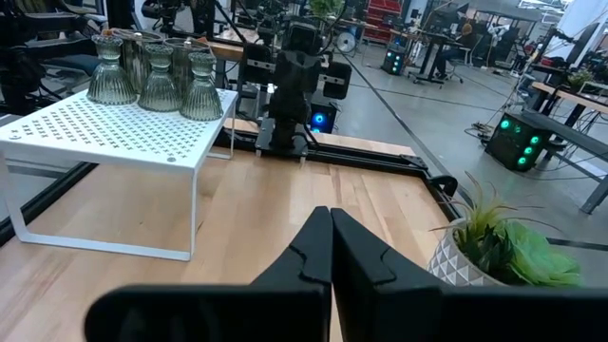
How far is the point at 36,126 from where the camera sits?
1.212ft

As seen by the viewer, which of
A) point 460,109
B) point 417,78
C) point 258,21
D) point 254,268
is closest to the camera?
point 254,268

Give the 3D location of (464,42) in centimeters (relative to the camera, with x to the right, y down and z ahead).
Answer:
(272.4, -215.6, 516.3)

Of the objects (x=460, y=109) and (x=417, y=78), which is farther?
(x=417, y=78)

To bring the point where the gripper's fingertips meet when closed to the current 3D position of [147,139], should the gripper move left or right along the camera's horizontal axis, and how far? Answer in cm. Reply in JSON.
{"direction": "left", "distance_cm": 21.0}

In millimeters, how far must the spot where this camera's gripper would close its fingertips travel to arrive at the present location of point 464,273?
309

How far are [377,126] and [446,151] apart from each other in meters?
0.80

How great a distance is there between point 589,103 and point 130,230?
11.995 ft

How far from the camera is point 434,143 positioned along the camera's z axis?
3421 millimetres

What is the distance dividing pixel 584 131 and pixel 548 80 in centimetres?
68.0

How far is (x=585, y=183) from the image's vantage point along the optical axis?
3.19 meters

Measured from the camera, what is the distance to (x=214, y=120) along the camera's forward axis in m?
0.48

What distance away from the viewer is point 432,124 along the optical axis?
400.9 cm

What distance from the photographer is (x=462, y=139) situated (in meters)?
3.74

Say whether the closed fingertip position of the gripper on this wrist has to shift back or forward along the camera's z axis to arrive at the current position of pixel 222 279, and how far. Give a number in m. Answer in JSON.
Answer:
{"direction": "forward", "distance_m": 0.303}

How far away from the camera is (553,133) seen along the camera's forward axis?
2.98 m

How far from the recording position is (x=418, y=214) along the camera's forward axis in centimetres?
63.6

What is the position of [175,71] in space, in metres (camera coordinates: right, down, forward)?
(-0.201, -0.155, 0.485)

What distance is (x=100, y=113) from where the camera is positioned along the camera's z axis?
433 millimetres

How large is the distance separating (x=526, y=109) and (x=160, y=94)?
399.4cm

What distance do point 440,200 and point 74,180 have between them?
0.72 metres

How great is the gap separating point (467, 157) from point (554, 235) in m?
1.18

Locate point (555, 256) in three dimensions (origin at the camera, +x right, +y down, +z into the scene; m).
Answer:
(0.278, 0.095, 0.337)

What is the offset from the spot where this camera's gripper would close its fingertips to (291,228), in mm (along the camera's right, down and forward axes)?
(-30, 81, 418)

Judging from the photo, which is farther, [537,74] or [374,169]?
[537,74]

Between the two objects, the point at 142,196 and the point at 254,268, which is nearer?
the point at 254,268

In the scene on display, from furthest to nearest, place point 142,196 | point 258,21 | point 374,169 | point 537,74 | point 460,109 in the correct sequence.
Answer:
1. point 460,109
2. point 537,74
3. point 258,21
4. point 374,169
5. point 142,196
